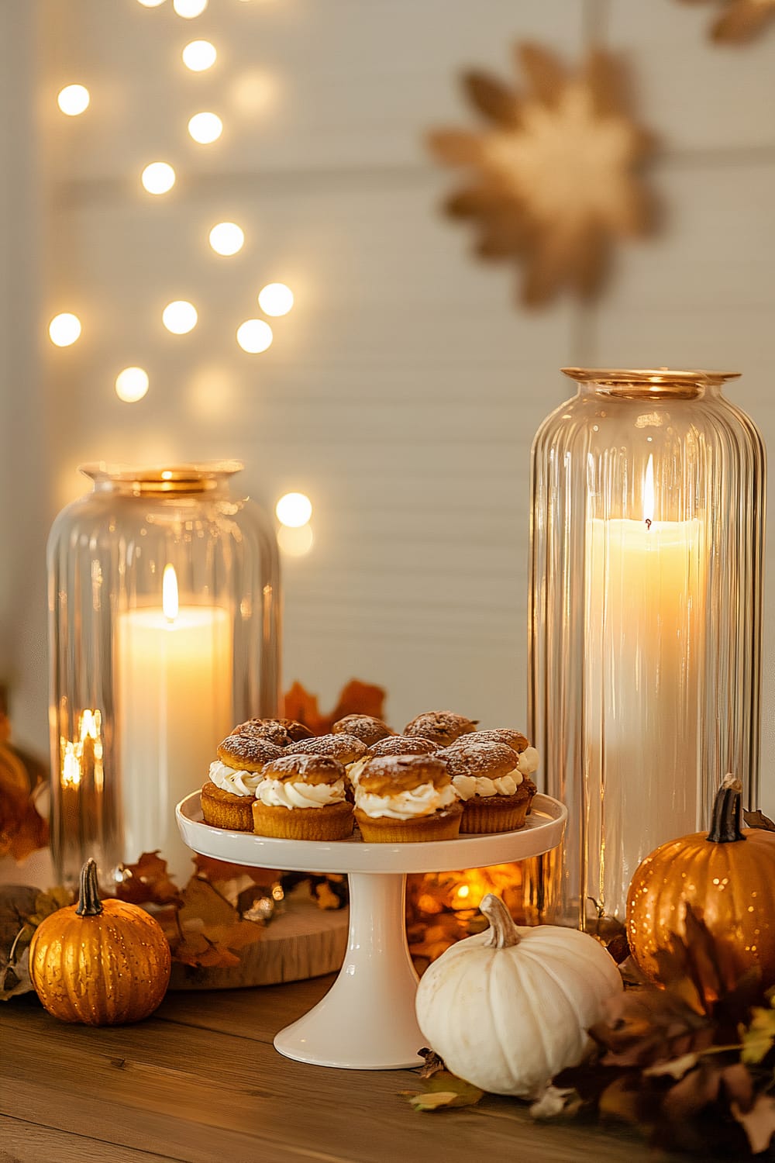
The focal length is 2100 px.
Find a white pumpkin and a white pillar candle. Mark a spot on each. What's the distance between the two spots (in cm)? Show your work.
White pumpkin: at (514, 1002), depth ≈ 118.2 cm
White pillar candle: at (642, 693), depth ≈ 136.3 cm
Difference in the image plane ≈ 18.9 cm
Depth difference = 136.3 - 118.2 = 18.1 cm
Straight-line distance = sqrt(difference in the image plane^2 + depth difference^2) = sqrt(18.9^2 + 18.1^2) = 26.2 cm
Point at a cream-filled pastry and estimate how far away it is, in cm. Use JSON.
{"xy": [407, 800], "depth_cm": 123.0}
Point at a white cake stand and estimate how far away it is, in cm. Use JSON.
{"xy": [374, 925], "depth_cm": 130.7}
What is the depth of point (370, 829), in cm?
124.3
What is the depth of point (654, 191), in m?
1.788
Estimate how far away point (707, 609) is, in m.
1.377
